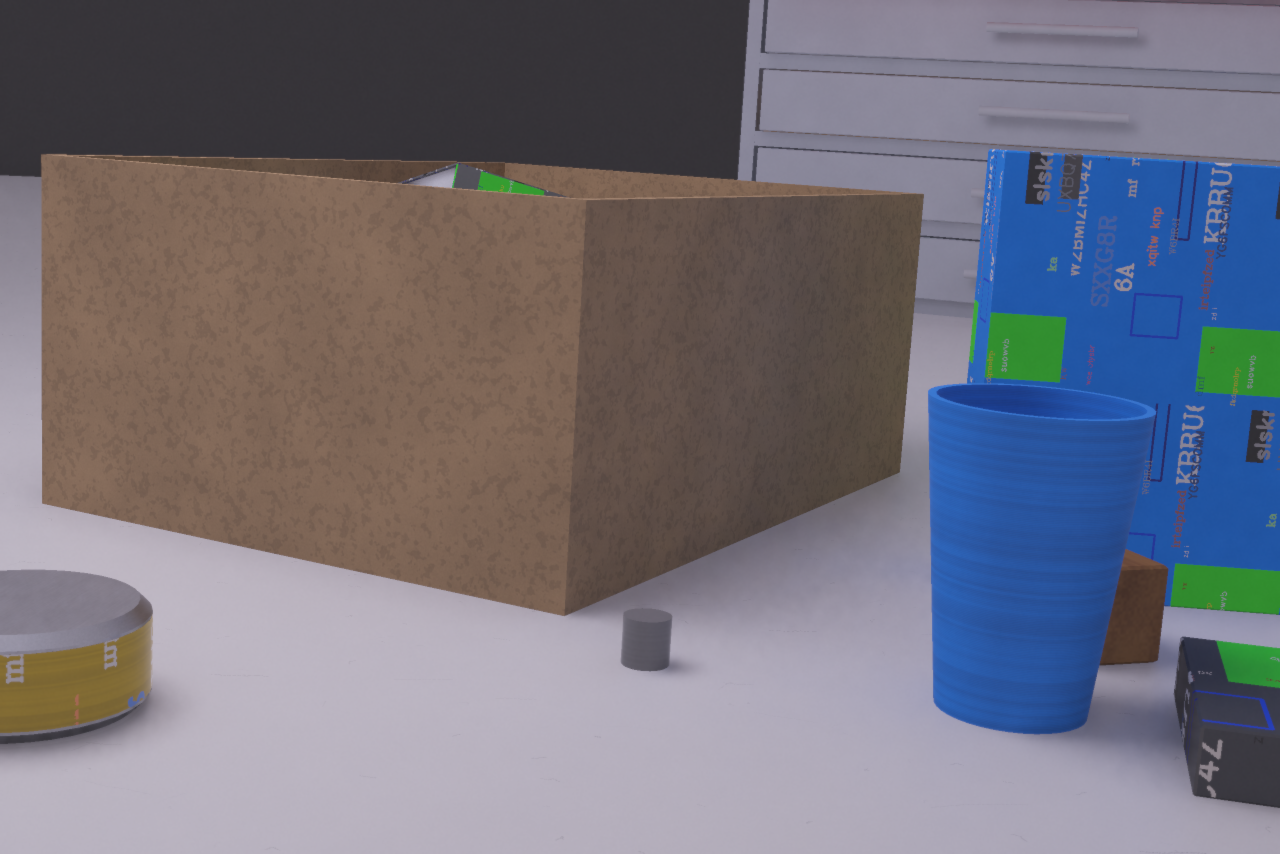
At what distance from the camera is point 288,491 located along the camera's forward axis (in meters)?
0.765

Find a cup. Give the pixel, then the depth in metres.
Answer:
(1027, 546), 0.576 metres

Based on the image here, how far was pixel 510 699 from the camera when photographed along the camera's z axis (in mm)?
598

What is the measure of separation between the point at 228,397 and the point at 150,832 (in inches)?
13.03

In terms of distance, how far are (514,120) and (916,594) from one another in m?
3.822

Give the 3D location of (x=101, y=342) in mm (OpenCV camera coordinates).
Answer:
(-255, -40, 808)

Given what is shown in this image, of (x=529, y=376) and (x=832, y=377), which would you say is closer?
(x=529, y=376)

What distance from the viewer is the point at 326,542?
2.486 feet

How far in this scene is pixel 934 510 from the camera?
23.76 inches

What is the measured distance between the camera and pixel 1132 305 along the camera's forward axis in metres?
0.752

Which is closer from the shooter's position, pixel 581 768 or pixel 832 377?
pixel 581 768

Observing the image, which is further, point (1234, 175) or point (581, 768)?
point (1234, 175)

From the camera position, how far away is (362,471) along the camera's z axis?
0.743 m

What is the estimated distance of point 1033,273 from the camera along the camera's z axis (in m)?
0.753

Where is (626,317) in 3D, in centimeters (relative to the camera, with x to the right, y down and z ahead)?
(-0.6, -4.6, 71.5)

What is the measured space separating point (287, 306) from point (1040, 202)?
33.3 cm

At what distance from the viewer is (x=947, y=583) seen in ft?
1.965

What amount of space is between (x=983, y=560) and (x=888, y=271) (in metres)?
0.424
